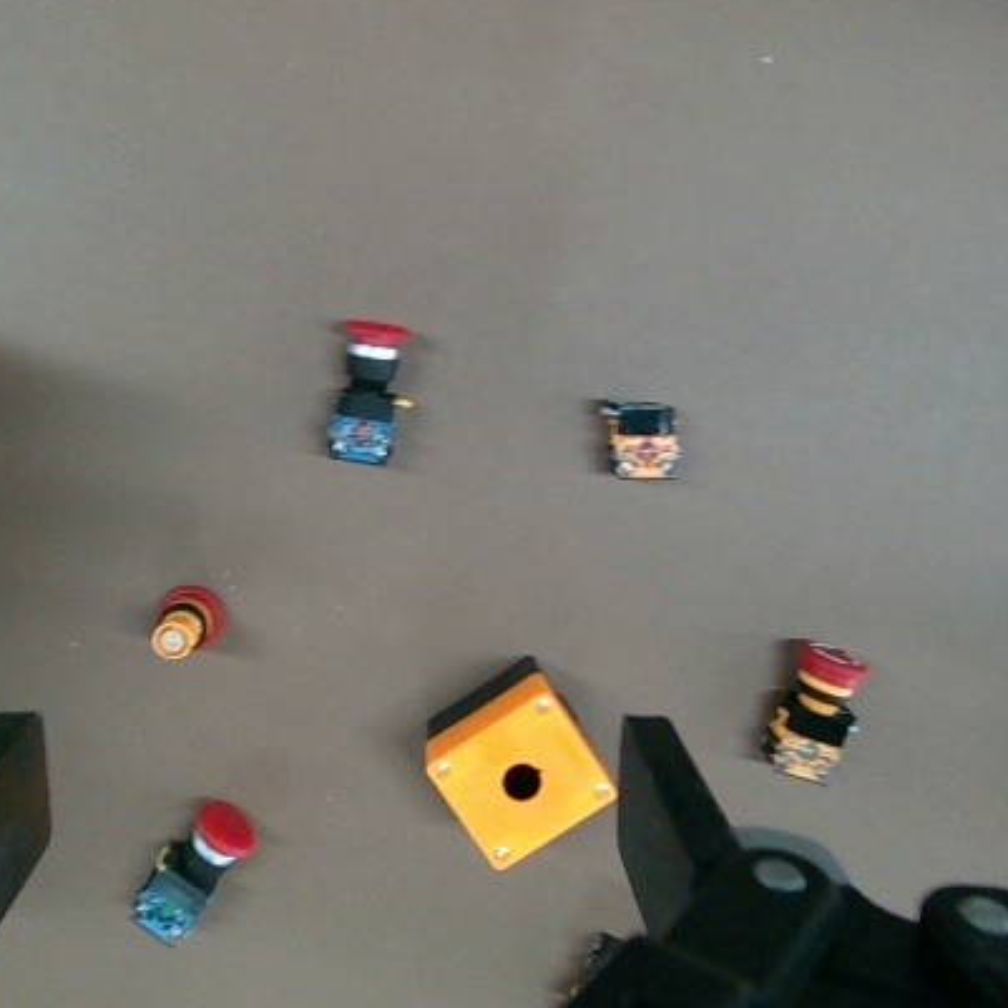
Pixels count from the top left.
Prompt: Find the true width of the orange box at pixel (511, 757). Report lengths in cm.
Response: 8.3 centimeters

Prompt: What is the direct line distance between the red-capped button at pixel (224, 830) and the orange box at pixel (511, 757) (cm)?
Response: 17.8 centimeters

